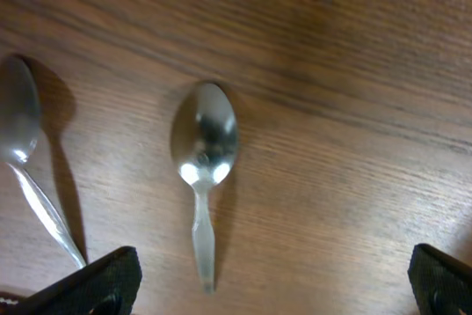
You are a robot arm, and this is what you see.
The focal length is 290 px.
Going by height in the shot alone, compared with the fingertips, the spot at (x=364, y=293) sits lower.
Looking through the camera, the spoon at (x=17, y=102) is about 114mm away.
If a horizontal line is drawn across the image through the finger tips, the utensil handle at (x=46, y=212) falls above it.
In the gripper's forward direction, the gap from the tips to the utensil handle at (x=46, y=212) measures 47mm.
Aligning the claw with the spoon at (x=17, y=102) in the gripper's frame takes 104mm left and 43mm up.
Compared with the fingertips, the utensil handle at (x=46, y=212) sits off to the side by 117mm left.
